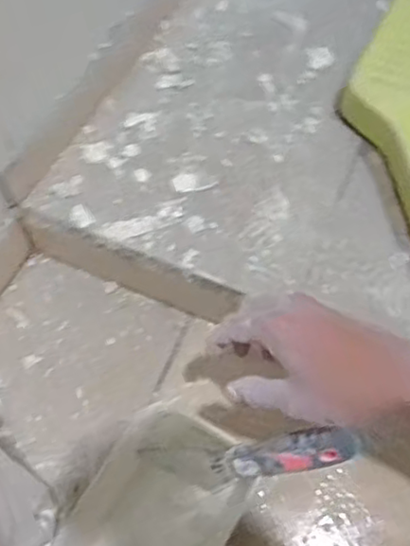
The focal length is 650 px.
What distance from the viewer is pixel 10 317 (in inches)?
26.57

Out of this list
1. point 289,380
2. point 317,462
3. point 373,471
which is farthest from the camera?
point 373,471

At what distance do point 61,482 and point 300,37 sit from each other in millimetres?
541

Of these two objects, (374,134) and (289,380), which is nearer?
(289,380)

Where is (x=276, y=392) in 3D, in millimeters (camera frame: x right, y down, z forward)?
(48, 80, 433)

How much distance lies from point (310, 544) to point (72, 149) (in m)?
0.45

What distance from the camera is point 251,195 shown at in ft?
2.13

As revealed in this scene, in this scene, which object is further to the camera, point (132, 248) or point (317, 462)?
point (132, 248)

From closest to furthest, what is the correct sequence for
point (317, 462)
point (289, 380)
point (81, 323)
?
1. point (289, 380)
2. point (317, 462)
3. point (81, 323)

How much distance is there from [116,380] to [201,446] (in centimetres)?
13.0

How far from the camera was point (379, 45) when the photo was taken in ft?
2.20

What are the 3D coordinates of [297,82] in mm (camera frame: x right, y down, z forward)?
(100, -206, 711)

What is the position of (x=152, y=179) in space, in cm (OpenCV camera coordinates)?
(-5.2, -9.4, 65.5)

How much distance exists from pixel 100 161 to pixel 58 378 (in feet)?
0.74

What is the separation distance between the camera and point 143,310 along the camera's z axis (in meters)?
0.68

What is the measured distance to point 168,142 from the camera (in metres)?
0.67

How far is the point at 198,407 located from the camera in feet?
2.09

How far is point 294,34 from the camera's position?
29.30 inches

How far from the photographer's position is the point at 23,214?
0.65m

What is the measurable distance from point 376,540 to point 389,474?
6.1cm

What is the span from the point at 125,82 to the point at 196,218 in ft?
0.60

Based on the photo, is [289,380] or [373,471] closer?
[289,380]

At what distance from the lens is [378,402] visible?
0.39m
